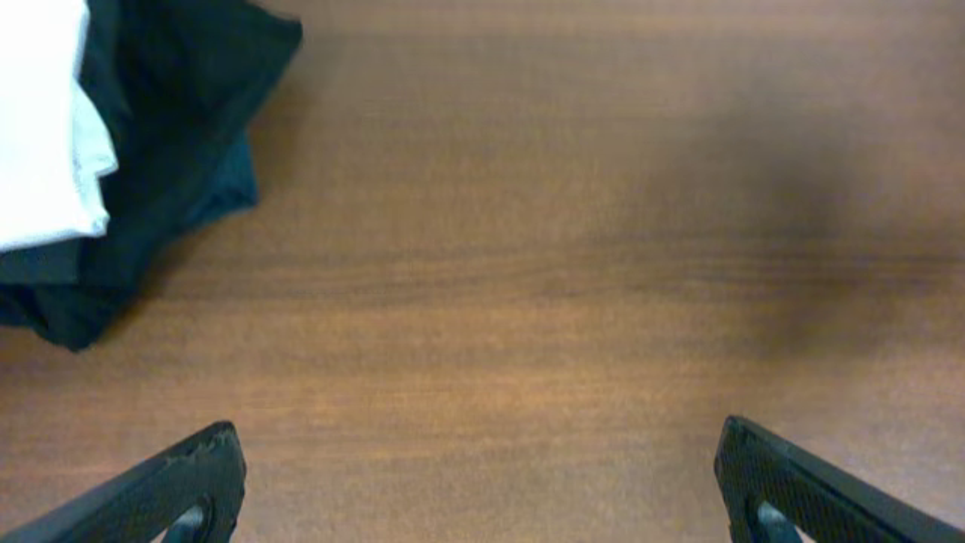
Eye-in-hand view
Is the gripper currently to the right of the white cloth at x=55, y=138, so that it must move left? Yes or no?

Yes.

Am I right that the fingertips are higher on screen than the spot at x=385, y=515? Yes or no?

Yes.

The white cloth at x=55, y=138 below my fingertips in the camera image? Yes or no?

No.

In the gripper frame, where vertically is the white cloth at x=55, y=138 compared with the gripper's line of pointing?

Up: 0.9 inches.

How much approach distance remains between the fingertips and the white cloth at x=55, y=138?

7.5 inches.

